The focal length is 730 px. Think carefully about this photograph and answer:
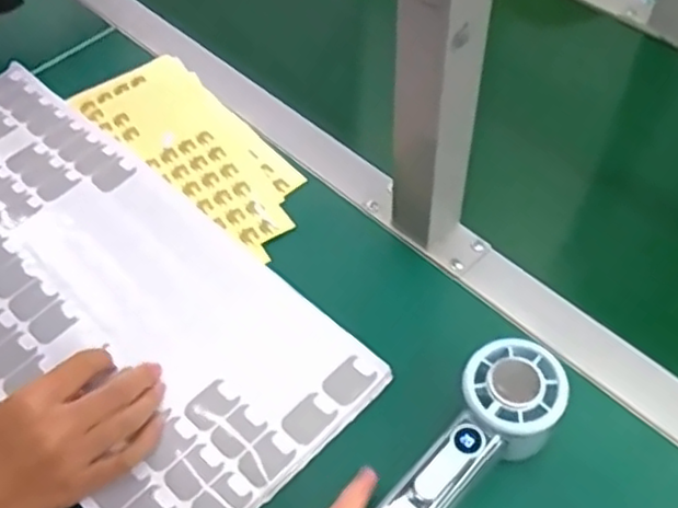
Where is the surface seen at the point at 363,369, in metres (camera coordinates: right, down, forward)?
(0.016, 0.077, 0.485)

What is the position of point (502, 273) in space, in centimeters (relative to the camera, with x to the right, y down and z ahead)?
(11.9, 1.4, 53.8)

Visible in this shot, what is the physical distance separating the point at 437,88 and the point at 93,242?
11.45 inches

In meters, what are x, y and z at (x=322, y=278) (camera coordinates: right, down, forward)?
(-0.013, 0.019, 0.556)

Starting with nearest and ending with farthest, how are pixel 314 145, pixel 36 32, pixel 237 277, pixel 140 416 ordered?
1. pixel 140 416
2. pixel 237 277
3. pixel 36 32
4. pixel 314 145

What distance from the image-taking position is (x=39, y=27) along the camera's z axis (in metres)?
0.774

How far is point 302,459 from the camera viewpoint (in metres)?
0.452

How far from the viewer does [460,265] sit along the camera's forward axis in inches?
21.42

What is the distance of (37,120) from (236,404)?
0.347m

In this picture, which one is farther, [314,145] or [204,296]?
[314,145]

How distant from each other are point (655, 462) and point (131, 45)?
63.2 centimetres

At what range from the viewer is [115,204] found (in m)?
0.579

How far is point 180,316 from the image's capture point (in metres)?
0.521

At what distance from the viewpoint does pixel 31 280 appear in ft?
1.761

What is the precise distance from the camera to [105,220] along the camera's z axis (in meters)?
0.569

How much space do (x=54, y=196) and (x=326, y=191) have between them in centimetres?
22.0

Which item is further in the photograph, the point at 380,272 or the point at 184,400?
the point at 380,272

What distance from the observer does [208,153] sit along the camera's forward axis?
2.012ft

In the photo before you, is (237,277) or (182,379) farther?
(237,277)

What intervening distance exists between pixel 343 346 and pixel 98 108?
337 mm

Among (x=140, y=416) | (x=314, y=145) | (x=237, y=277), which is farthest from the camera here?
(x=314, y=145)

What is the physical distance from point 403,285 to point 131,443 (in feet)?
0.739

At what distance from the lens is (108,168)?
0.599 meters
